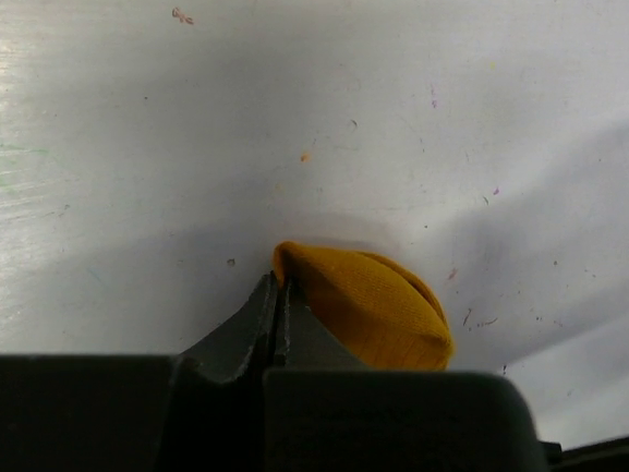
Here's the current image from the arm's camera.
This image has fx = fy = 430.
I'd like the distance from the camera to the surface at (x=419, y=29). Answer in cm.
15.3 cm

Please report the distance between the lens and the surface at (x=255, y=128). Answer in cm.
13.6 cm

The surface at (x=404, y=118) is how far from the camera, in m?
0.160 m

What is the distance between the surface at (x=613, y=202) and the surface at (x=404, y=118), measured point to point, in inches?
6.0 in

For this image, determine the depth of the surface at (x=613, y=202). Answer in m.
0.237 m

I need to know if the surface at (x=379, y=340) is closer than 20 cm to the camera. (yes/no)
yes

